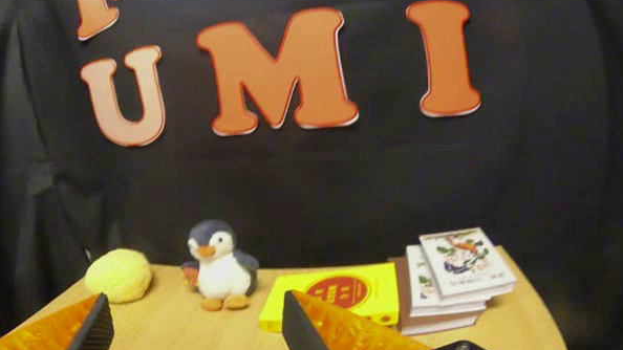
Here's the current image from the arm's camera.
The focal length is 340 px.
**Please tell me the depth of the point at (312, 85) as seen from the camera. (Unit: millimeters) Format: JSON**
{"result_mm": 817}

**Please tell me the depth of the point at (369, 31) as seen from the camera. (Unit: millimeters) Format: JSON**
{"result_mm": 765}

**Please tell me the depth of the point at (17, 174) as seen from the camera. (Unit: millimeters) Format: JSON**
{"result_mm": 861}

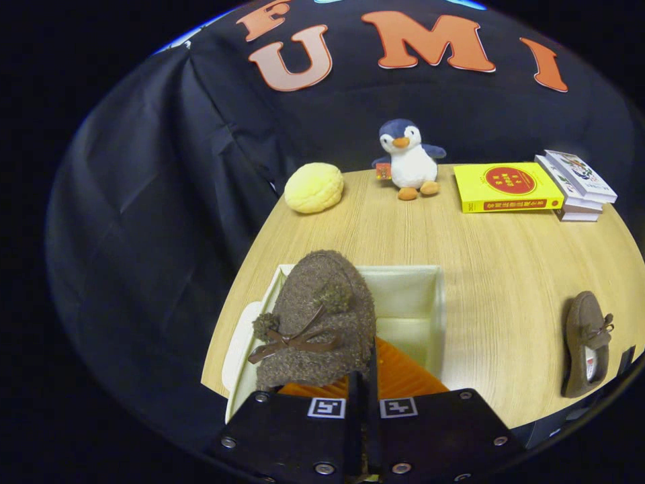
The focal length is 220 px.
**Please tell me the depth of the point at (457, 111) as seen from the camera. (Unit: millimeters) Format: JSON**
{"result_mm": 454}

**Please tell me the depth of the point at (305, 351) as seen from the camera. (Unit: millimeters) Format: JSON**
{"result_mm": 100}

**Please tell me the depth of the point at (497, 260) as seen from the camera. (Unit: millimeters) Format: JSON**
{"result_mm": 314}

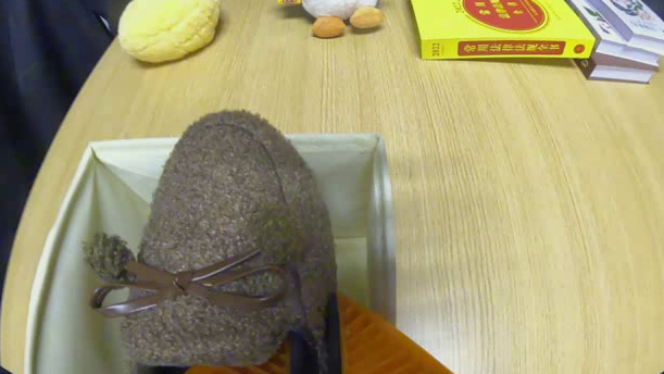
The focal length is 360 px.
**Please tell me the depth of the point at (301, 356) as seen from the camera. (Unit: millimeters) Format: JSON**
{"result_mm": 99}

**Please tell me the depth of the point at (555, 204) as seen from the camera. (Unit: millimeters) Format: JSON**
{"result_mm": 332}

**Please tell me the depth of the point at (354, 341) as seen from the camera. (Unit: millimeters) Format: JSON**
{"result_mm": 110}

